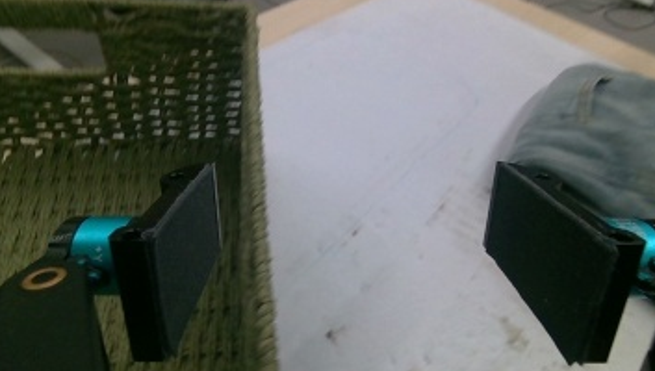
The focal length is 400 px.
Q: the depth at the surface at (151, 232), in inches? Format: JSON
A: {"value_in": 2.8}
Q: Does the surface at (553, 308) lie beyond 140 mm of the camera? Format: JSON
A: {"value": false}
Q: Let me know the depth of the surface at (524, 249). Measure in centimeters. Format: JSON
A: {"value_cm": 9.3}
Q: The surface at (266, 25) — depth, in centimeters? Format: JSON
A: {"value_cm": 45.7}
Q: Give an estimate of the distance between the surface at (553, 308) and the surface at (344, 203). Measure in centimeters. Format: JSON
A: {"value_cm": 22.4}
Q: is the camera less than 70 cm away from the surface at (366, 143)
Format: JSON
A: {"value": true}
